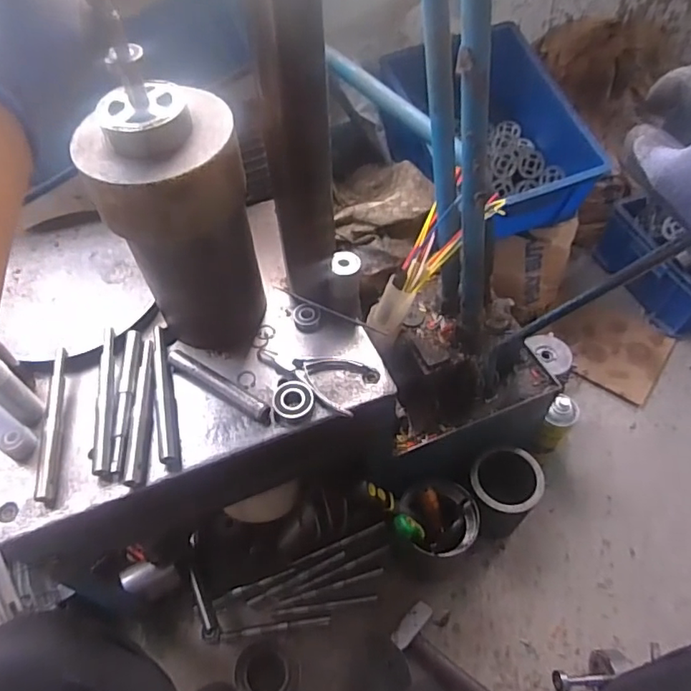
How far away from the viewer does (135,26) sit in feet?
2.279

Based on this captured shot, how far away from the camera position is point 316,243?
0.611 m

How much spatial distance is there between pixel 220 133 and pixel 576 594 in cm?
87.4

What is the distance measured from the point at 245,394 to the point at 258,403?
0.019 metres

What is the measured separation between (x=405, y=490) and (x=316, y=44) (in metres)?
0.612

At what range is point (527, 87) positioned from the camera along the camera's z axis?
44.78 inches

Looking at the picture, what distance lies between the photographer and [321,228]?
0.601 metres

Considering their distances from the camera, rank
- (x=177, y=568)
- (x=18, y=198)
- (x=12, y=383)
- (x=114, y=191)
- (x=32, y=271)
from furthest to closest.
(x=177, y=568) > (x=32, y=271) > (x=12, y=383) > (x=114, y=191) > (x=18, y=198)

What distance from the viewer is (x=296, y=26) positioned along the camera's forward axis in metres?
0.444

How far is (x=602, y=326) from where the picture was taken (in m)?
1.231

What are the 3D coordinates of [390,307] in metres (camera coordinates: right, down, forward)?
(0.059, -0.049, 0.729)

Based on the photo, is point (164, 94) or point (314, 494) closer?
point (164, 94)

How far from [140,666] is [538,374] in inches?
26.18

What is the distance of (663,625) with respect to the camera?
864mm

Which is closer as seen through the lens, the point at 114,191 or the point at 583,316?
the point at 114,191

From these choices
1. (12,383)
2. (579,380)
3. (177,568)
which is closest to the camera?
(12,383)

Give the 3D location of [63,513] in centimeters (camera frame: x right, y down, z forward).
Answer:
(-29.6, 17.6, 54.1)

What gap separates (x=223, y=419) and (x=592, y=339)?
2.888 feet

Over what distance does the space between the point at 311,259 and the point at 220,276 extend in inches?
4.12

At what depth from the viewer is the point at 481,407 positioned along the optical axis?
2.629ft

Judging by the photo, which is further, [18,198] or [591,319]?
[591,319]

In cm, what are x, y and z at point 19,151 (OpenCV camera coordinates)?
(-19.2, -11.4, 31.3)

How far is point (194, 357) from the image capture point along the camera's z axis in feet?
2.112
